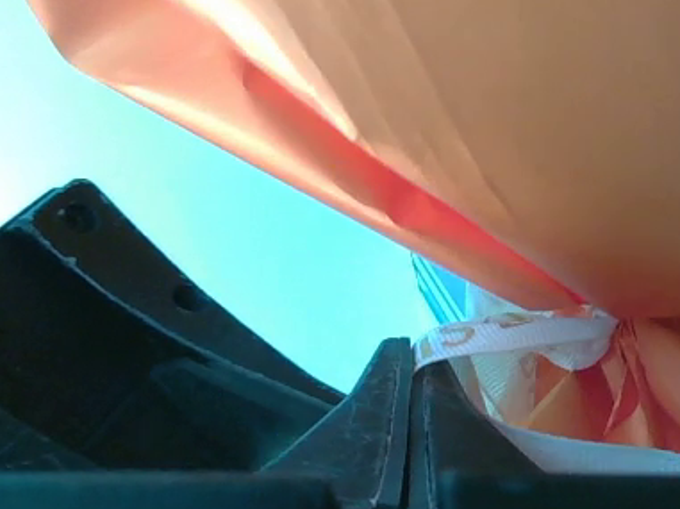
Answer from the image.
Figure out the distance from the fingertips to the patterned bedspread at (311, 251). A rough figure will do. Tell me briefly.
I can't answer that: there isn't a patterned bedspread in the photo.

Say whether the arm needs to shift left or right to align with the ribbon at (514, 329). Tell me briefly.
Right, that's it.

